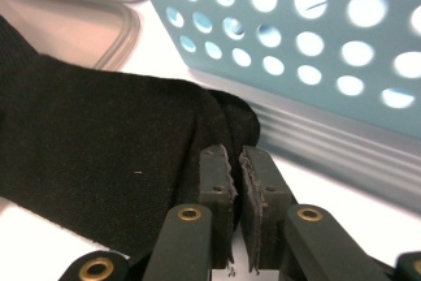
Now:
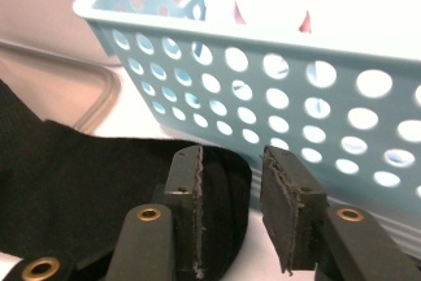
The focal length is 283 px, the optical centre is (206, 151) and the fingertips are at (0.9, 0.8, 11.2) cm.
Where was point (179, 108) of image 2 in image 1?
[215, 42]
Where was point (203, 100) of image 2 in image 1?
[247, 27]
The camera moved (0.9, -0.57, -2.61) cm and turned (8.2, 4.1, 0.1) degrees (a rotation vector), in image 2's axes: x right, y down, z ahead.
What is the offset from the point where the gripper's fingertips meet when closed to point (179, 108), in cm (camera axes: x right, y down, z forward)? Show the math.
In image 1: (215, 42)
Lens distortion: small
With the camera's turn undone = (215, 42) rotated by (-8.2, -4.1, -0.1) degrees = (195, 86)
Shift in y = 86 - 108 = -22 px
Pixels from centre = 86 - 151 = -65 px
Depth = (focal length · move down - pixels from centre · move ahead) / shift = (283 · (-0.57) - (-65) · (-2.61)) / (-22) = (-161.31 - 169.65) / (-22) = -330.96 / (-22) = 15.0 cm
Right of the camera = (x - centre x) · depth / focal length = (179 - 206) · 15.0 / 283 = -1.4 cm
Down from the camera = (y - centre y) · depth / focal length = (108 - 151) · 15.0 / 283 = -2.3 cm
From the fingertips = (right, down, depth) - fingertips = (-1.4, -2.3, 15.0) - (0.9, 0.8, 11.2) = (-2.3, -3.1, 3.8) cm
Is that point where the fingertips would close? no
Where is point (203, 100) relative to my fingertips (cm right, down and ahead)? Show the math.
In image 1: (247, 27)
Lens distortion: small
With the camera's turn undone = (247, 27) rotated by (-8.2, -4.1, -0.1) degrees = (225, 73)
Shift in y = 73 - 100 = -27 px
Pixels from centre = 73 - 151 = -78 px
Depth = (focal length · move down - pixels from centre · move ahead) / shift = (283 · (-0.57) - (-78) · (-2.61)) / (-27) = (-161.31 - 203.58) / (-27) = -364.89 / (-27) = 13.5 cm
Right of the camera = (x - centre x) · depth / focal length = (203 - 206) · 13.5 / 283 = -0.1 cm
Down from the camera = (y - centre y) · depth / focal length = (100 - 151) · 13.5 / 283 = -2.4 cm
From the fingertips = (right, down, depth) - fingertips = (-0.1, -2.4, 13.5) - (0.9, 0.8, 11.2) = (-1.0, -3.2, 2.3) cm
Is that point where the fingertips would close? no
